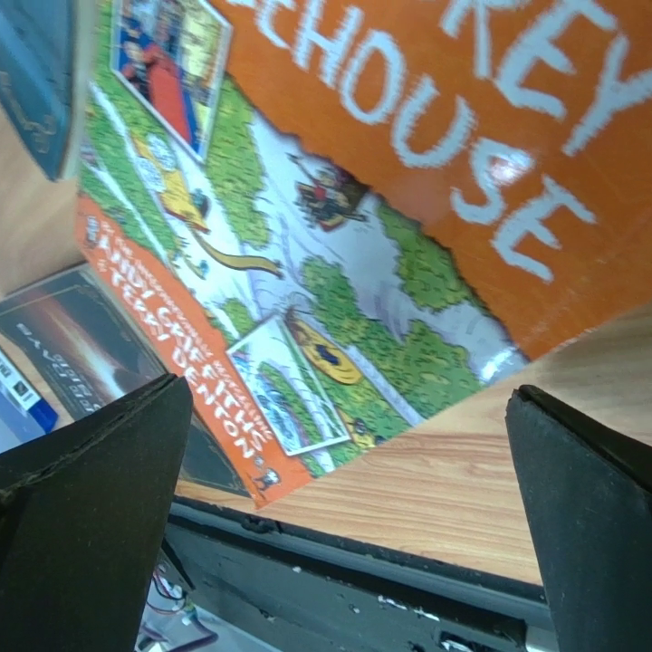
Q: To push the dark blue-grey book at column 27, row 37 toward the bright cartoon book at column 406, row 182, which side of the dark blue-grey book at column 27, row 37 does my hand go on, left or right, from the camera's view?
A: left
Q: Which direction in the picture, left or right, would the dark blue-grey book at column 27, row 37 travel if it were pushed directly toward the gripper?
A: right
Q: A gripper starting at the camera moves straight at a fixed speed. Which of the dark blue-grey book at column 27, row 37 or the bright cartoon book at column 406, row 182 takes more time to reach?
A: the dark blue-grey book
